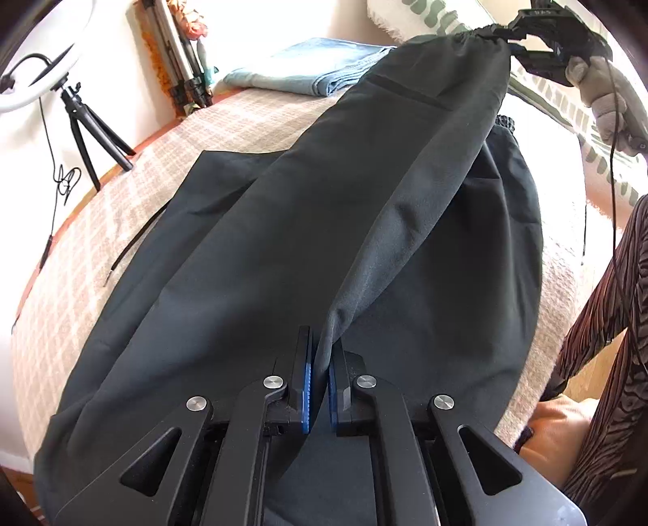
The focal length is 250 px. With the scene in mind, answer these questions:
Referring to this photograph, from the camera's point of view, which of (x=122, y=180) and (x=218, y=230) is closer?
(x=218, y=230)

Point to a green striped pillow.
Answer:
(566, 105)

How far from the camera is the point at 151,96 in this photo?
1.008ft

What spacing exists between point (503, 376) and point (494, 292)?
0.051 metres

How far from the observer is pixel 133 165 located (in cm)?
29.1

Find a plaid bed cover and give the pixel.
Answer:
[81, 251]

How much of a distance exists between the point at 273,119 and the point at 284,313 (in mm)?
264

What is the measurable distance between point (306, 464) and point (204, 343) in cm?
8.8

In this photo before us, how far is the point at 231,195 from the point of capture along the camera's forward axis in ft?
0.569

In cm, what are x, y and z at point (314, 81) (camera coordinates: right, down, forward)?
(-0.8, -26.7, 28.0)

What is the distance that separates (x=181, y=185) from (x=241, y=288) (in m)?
0.120

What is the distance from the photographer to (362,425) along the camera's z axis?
6.1cm

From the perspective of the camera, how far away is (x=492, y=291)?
0.123 meters

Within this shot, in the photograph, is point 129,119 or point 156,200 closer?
point 156,200

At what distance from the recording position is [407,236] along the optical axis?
0.109 m

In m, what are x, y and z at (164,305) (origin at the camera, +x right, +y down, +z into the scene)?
(-0.092, 0.022, 0.127)

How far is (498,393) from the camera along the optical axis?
0.318ft

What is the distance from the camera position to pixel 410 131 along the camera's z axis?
13.9cm

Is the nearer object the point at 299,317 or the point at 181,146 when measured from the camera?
the point at 299,317
